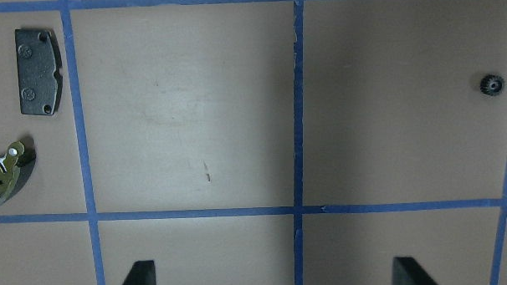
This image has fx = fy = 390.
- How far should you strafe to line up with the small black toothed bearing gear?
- 25.4 cm to the right.
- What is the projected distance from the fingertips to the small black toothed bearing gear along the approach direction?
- 26.5 cm.
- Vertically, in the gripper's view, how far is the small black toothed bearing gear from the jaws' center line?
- 7.5 cm up.
